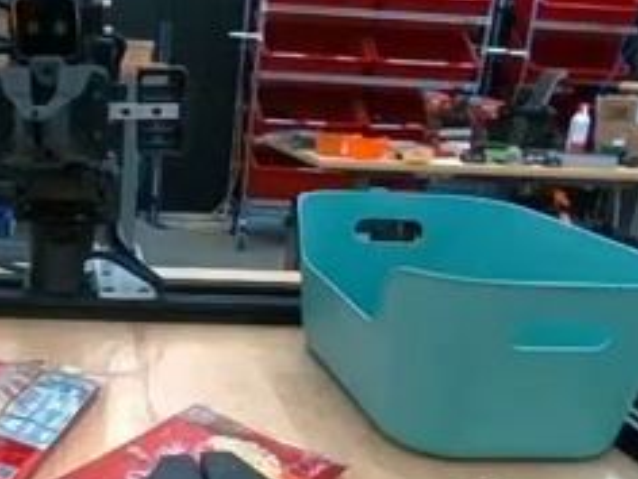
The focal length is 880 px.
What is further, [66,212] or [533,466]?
[66,212]

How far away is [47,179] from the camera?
2.245ft

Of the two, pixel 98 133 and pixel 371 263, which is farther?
pixel 371 263

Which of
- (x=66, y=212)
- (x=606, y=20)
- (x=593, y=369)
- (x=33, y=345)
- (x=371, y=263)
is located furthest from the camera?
(x=606, y=20)

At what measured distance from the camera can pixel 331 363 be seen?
2.137 ft

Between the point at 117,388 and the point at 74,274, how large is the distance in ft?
0.56

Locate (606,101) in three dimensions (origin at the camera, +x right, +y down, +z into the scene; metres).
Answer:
(1.038, -0.501, 3.699)

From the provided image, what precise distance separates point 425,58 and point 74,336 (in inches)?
159.77

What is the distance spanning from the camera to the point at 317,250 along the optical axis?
2.445ft

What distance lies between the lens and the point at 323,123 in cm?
453.5

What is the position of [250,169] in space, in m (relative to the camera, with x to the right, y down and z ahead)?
(-0.346, -0.334, 4.306)

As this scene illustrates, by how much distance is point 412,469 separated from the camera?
1.765ft

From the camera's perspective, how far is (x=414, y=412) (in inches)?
21.40

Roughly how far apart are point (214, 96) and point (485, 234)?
3.93 meters

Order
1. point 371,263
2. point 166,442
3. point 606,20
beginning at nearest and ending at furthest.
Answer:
point 166,442 < point 371,263 < point 606,20

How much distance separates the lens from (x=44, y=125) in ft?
1.73

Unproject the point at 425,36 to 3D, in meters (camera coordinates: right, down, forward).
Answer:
(0.472, -0.959, 4.560)

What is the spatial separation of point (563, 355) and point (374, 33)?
4121mm

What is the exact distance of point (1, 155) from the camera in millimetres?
551

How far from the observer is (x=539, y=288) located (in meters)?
0.52

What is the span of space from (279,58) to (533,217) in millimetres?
3846

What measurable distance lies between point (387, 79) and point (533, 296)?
3965 millimetres

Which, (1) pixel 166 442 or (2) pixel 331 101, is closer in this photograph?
(1) pixel 166 442
